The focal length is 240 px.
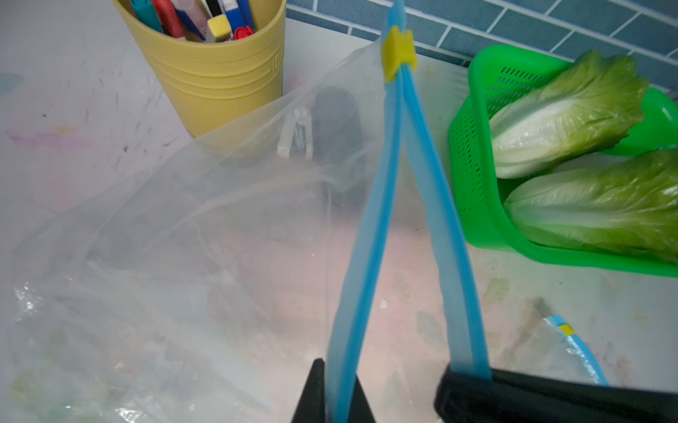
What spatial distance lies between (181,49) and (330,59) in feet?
0.889

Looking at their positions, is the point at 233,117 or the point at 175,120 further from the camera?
the point at 175,120

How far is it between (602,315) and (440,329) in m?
0.269

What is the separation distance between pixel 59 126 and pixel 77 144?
2.8cm

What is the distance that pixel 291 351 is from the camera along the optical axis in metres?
0.254

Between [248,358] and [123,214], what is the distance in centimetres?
19.6

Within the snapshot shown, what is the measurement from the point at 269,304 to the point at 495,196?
0.256m

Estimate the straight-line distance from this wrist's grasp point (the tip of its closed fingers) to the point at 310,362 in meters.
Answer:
0.183

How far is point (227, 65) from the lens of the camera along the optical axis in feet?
0.545

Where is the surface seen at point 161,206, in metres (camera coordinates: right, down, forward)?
(-0.188, -0.021, 0.263)

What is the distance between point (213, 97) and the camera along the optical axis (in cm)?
18.6

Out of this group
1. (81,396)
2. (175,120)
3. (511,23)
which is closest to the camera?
(81,396)

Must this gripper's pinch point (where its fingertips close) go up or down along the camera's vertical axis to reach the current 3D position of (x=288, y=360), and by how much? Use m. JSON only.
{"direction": "down", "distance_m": 0.082}

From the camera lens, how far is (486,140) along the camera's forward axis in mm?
250

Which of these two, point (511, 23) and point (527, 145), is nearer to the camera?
point (527, 145)

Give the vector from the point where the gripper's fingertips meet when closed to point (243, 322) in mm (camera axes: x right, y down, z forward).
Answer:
(-93, 44, 156)

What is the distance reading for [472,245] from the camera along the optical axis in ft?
1.078

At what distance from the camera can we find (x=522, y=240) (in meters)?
0.232

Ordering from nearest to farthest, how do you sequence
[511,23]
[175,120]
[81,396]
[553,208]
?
[81,396] < [553,208] < [175,120] < [511,23]

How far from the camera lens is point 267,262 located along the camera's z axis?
0.271m

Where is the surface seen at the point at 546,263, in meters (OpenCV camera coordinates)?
(0.213, 0.034, 0.235)

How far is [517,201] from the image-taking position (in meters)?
0.292

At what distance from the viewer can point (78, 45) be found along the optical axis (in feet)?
0.949

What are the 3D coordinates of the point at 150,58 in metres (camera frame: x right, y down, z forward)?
(-0.124, -0.109, 0.163)

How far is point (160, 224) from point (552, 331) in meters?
0.504

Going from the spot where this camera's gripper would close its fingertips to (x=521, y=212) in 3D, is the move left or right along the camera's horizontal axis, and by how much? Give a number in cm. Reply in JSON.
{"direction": "right", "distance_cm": 22.8}
